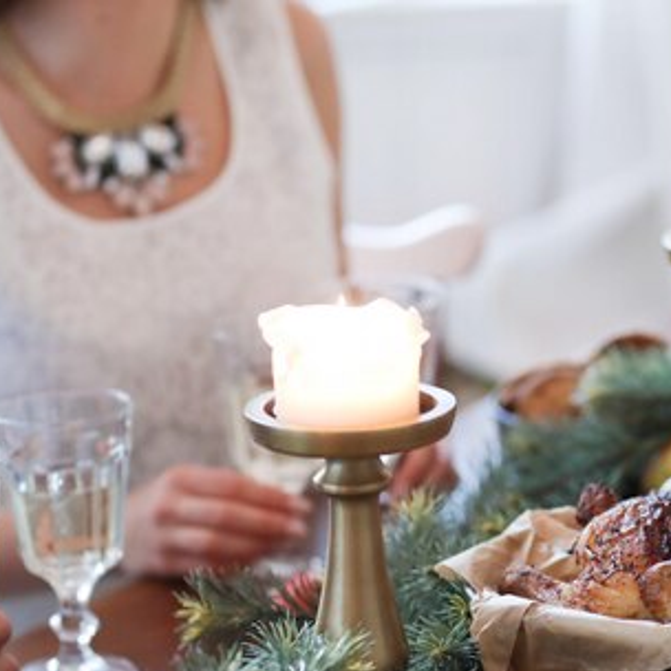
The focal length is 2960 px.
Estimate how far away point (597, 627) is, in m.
1.432
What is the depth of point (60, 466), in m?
1.678
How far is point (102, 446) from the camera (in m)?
1.706
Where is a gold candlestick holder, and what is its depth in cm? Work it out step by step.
Pixel: (356, 513)
Opposite edges: (349, 431), (371, 663)
Span in pixels = √((371 − 349)² + (663 − 431)²) = 233 px
Physical span ≈ 11.3 cm
Distance from the camera = focal length × physical span / span in pixels = 2960 × 11.3 / 233 = 143.6 cm
